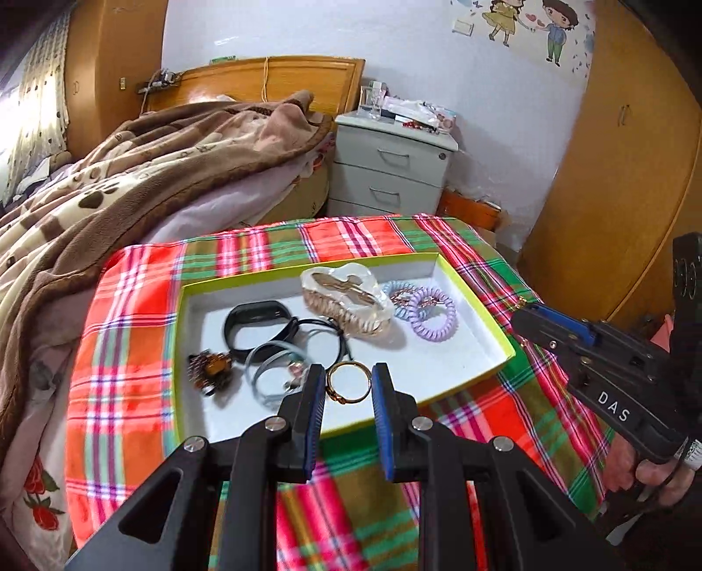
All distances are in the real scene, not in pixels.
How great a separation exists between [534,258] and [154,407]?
4.974ft

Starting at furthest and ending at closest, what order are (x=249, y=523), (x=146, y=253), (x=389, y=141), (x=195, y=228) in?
(x=389, y=141)
(x=195, y=228)
(x=146, y=253)
(x=249, y=523)

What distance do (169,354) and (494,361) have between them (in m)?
0.303

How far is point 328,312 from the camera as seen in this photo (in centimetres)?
23.9

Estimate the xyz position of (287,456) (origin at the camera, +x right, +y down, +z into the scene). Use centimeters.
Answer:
(-1.7, 4.5, 6.8)

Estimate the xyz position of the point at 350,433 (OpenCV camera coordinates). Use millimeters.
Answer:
(3, 96, 181)

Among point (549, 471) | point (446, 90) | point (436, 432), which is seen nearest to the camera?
point (436, 432)

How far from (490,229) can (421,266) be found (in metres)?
1.002

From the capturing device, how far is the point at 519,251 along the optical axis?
50.86 inches

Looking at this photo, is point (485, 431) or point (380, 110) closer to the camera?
point (485, 431)

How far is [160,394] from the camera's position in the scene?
17.1cm

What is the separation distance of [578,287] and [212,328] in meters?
1.198

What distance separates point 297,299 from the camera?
262 millimetres

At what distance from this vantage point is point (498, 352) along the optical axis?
230mm

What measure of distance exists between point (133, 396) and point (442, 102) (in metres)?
1.404

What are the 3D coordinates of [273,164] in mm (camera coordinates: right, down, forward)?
(-169, -315, 548)

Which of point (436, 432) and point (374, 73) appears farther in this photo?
point (374, 73)

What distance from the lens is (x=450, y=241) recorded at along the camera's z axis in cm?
38.3

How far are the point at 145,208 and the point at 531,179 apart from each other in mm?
1514

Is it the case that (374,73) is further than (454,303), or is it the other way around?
(374,73)

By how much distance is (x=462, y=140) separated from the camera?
40.40 inches

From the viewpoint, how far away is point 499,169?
3.455 ft

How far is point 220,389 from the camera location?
0.186 m
